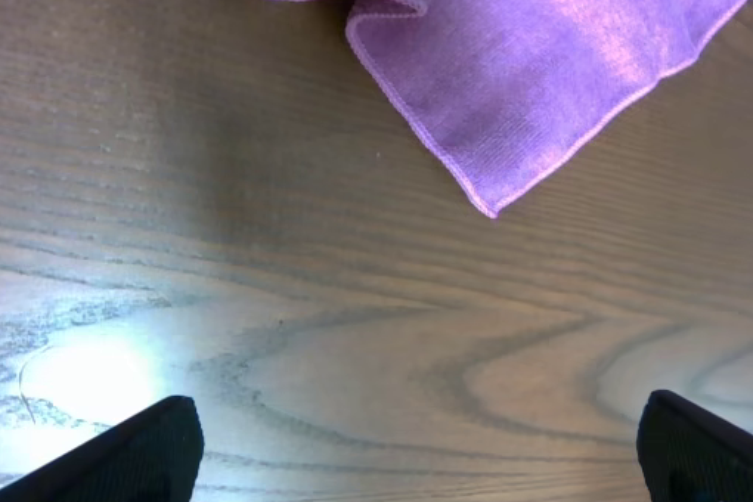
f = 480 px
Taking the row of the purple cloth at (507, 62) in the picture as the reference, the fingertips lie below it.
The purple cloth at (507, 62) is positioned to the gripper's right.
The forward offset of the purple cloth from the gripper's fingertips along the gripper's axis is 7.5 inches.
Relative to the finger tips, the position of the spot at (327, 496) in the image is lower.
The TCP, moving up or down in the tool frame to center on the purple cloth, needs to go 1.9 inches up.
